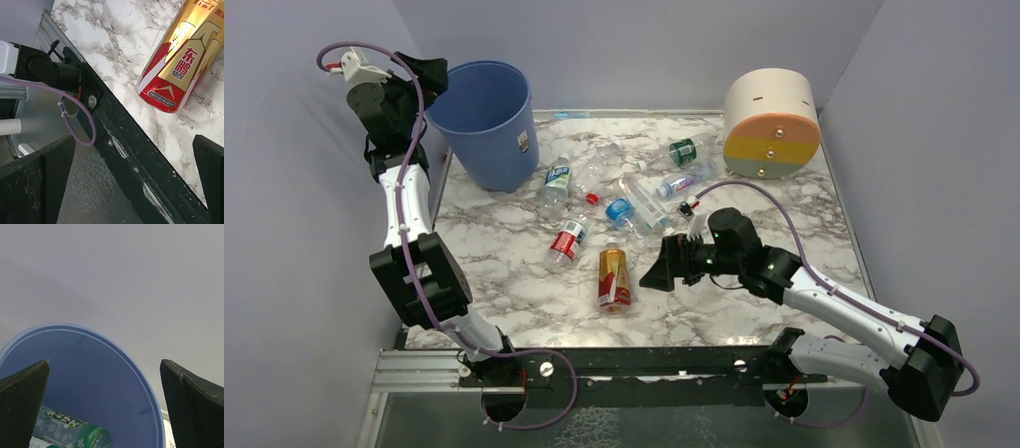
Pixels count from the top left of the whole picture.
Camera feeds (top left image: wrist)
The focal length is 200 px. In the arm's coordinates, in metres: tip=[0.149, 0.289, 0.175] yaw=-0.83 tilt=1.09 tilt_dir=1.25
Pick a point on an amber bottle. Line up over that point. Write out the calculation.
Amber bottle: at (188, 53)
Going straight down, the gripper lands at: (219, 127)
Gap right in the image: about -0.009 m
Gap up in the image: about 0.087 m
Image right, in the arm's axes = (cos(yaw), sin(yaw)) = (cos(-0.83), sin(-0.83)) = (0.675, -0.738)
Image up, in the arm's axes = (-sin(yaw), cos(yaw)) = (0.738, 0.675)
Move = gap right * image right + gap up * image up = -0.009 * (0.675, -0.738) + 0.087 * (0.738, 0.675) = (0.058, 0.065) m
New position = tip + move = (0.149, 0.289) + (0.058, 0.065) = (0.207, 0.354) m
Length of the move = sqrt(0.058^2 + 0.065^2) = 0.087 m
Lined up before moving (within 0.02 m)? 0.087 >= 0.02, so no
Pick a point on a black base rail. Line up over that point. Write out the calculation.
Black base rail: at (129, 154)
Going straight down, the gripper lands at: (219, 127)
Gap right in the image: about -0.169 m
Gap up in the image: about -0.056 m
Image right, in the arm's axes = (cos(yaw), sin(yaw)) = (cos(-0.83), sin(-0.83)) = (0.675, -0.738)
Image up, in the arm's axes = (-sin(yaw), cos(yaw)) = (0.738, 0.675)
Move = gap right * image right + gap up * image up = -0.169 * (0.675, -0.738) + (-0.056) * (0.738, 0.675) = (-0.155, 0.087) m
New position = tip + move = (0.149, 0.289) + (-0.155, 0.087) = (-0.006, 0.376) m
Length of the move = sqrt((-0.155)^2 + 0.087^2) = 0.178 m
Lined up before moving (within 0.02 m)? 0.178 >= 0.02, so no
